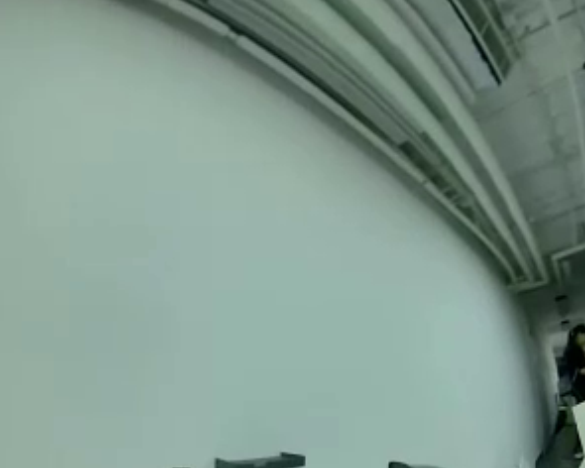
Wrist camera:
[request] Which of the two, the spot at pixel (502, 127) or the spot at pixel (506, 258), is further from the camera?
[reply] It would be the spot at pixel (506, 258).
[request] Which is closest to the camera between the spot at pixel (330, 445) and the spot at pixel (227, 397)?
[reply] That would be the spot at pixel (227, 397).
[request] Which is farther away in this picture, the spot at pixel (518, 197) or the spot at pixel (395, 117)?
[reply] I think the spot at pixel (518, 197).
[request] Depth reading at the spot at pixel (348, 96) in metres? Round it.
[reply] I'd estimate 1.5 m.
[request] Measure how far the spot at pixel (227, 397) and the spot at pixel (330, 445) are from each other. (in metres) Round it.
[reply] roughly 0.3 m
